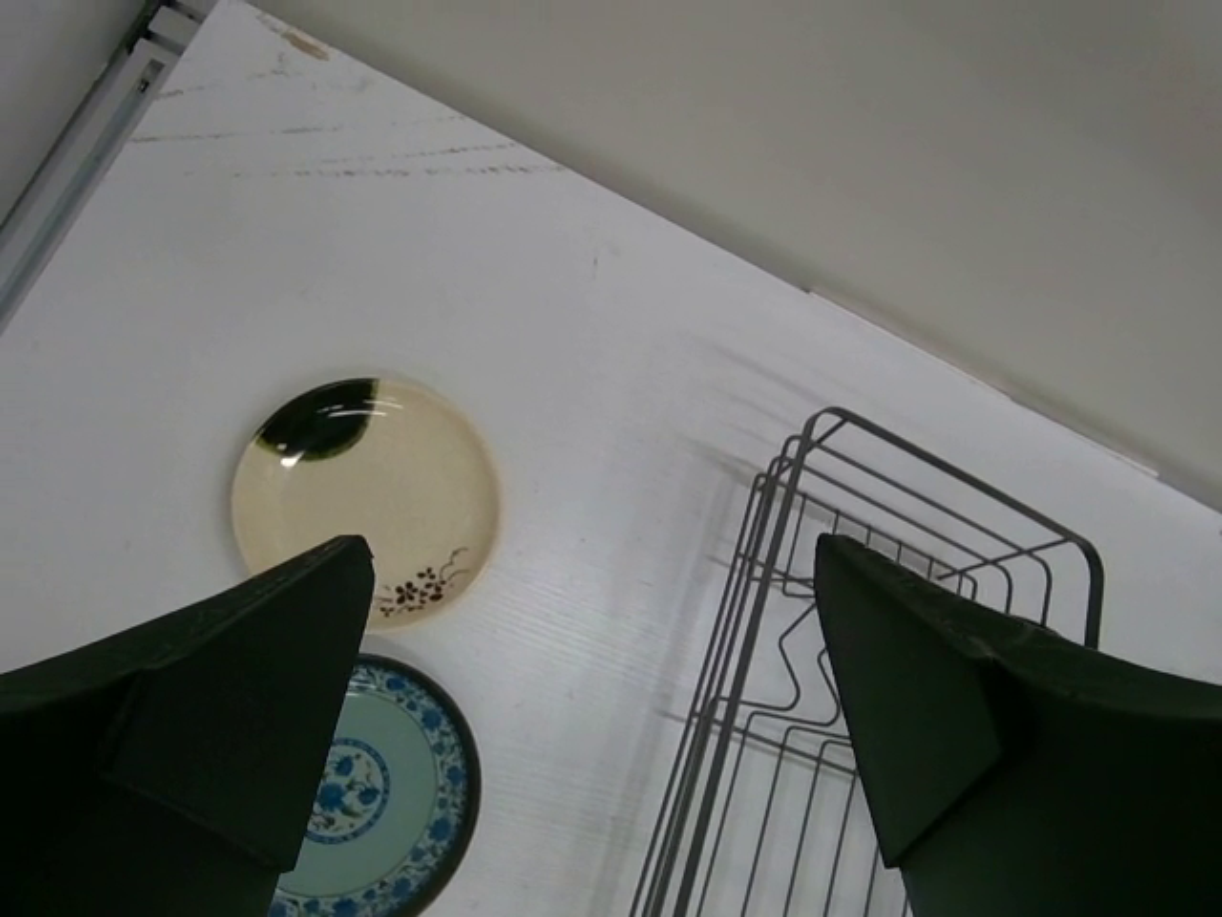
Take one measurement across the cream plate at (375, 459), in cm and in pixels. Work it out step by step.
Physical span ≈ 15.0 cm
Edge pixels: (253, 441), (490, 550)
Span in pixels = √((490 − 253)² + (550 − 441)²) = 261 px
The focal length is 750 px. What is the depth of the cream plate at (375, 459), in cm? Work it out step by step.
Distance = focal length × physical span / span in pixels = 750 × 15.0 / 261 = 43.1 cm
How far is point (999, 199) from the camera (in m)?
0.483
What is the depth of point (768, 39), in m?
0.424
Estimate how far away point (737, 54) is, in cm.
43.8
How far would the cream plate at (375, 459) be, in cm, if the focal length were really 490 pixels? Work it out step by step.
Distance = focal length × physical span / span in pixels = 490 × 15.0 / 261 = 28.2 cm
